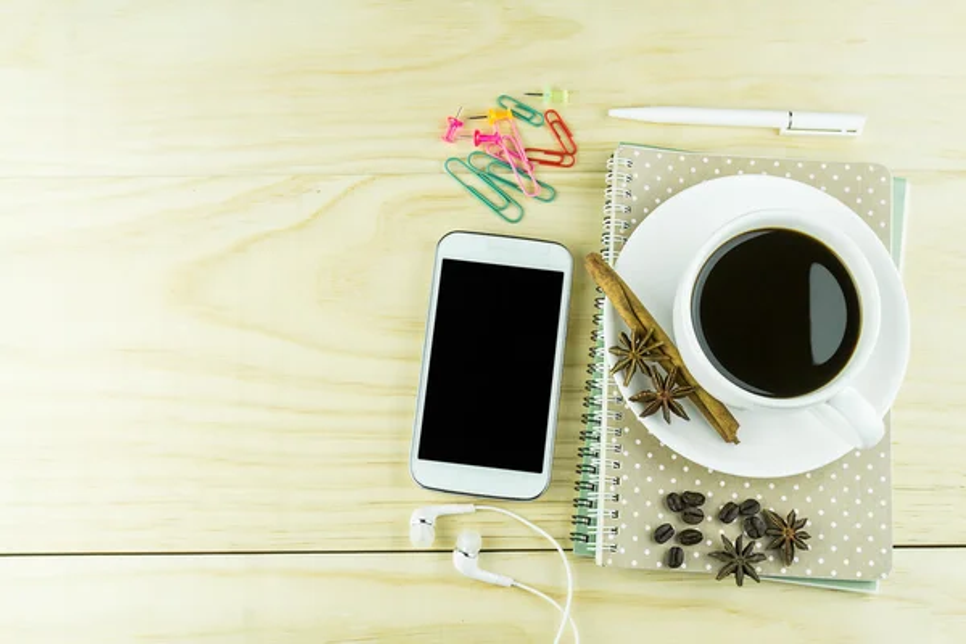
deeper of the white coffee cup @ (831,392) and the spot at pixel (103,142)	The spot at pixel (103,142).
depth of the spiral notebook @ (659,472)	629 millimeters.
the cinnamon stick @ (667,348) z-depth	599 millimeters.
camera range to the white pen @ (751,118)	670 millimeters.
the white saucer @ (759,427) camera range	600 millimeters.
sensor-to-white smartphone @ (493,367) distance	655 millimeters.
